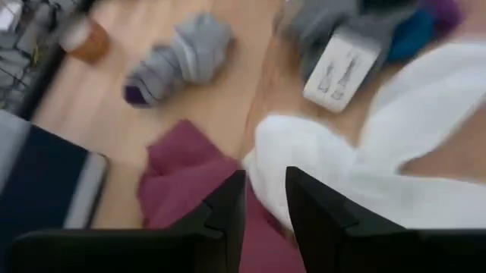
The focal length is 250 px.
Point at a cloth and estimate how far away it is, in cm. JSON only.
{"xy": [186, 61], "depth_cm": 23.7}
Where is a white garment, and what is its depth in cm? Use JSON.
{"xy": [424, 103], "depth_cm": 15.4}
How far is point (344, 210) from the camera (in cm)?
6.7
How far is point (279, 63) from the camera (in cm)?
24.0
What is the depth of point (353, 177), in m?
0.156
